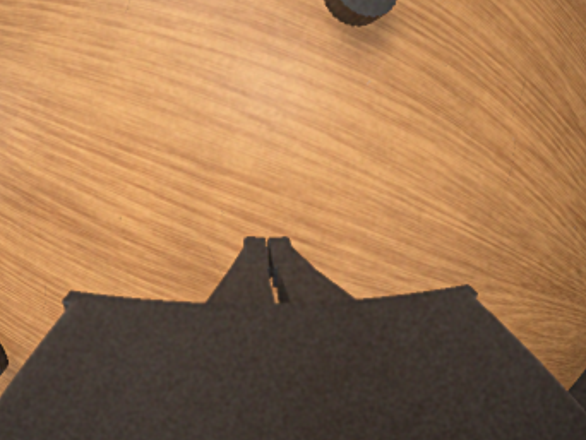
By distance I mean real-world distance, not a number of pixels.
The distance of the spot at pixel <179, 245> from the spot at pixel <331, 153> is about 10.1cm.
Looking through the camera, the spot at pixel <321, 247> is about 17.9cm away.
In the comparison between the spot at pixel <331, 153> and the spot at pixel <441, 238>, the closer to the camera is the spot at pixel <331, 153>.
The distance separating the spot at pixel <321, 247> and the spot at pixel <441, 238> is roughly 8.4cm.
